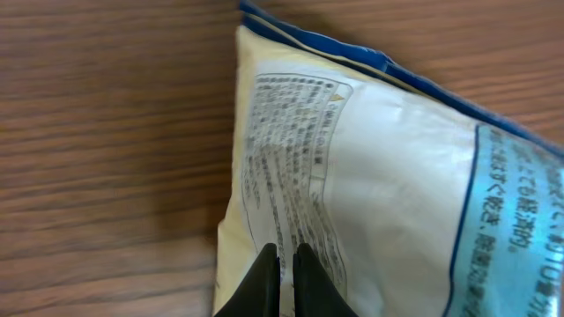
The camera sees the surface at 115,55 at a depth of 128 mm.
The 3D distance between the surface at 181,71 and the surface at 303,269 comes to 105 mm.
Of the surface at 527,81 and the surface at 48,231, nearest the camera position is the surface at 48,231.
Seen from the camera, of the surface at 303,269 and the surface at 159,14 the further one is the surface at 159,14.
Out of the surface at 500,86 and the surface at 181,71, closest to the camera is the surface at 181,71.
